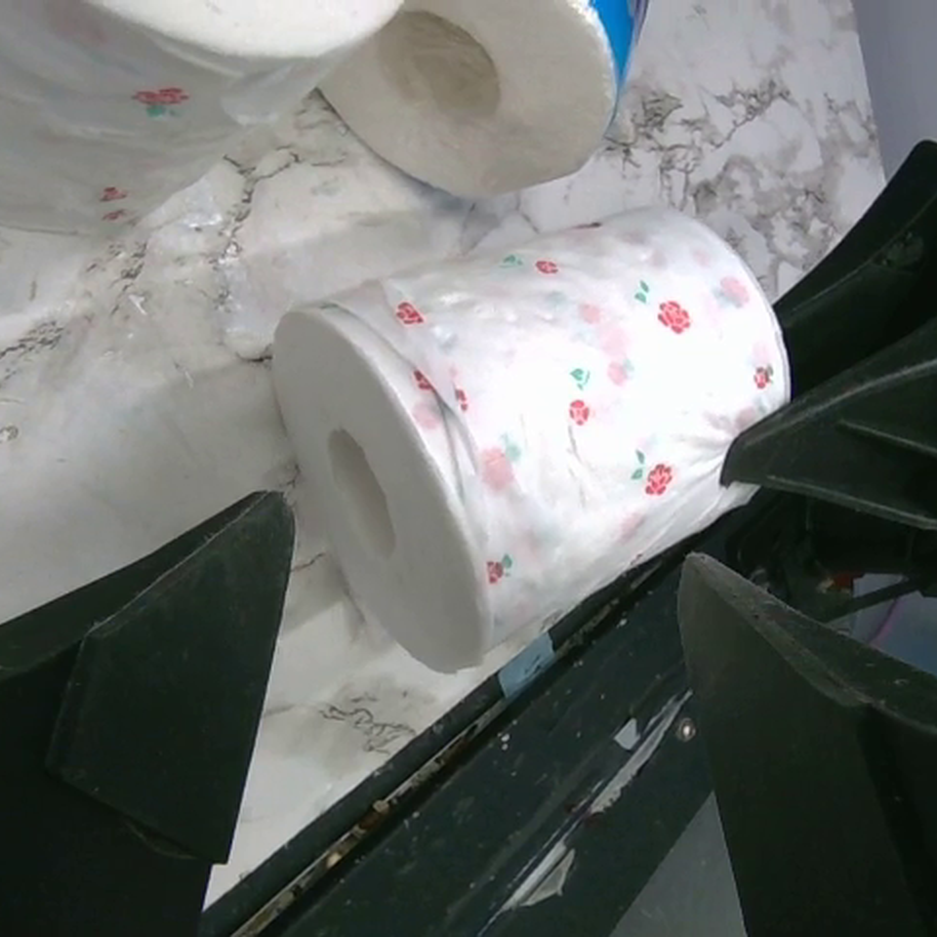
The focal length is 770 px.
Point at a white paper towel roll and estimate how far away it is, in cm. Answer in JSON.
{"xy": [516, 420], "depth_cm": 17.3}
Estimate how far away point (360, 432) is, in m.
0.187
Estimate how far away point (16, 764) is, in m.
0.066
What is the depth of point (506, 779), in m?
0.316
